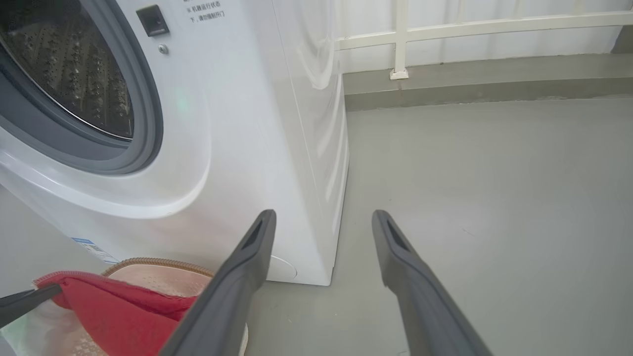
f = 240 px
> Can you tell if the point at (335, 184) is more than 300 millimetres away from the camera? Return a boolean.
true
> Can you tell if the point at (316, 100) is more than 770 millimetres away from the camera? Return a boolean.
false
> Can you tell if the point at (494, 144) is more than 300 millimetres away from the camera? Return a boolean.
true
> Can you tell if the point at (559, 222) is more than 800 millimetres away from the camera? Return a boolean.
false
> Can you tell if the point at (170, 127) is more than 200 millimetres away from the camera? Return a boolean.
true
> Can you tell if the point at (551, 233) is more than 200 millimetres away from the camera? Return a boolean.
true
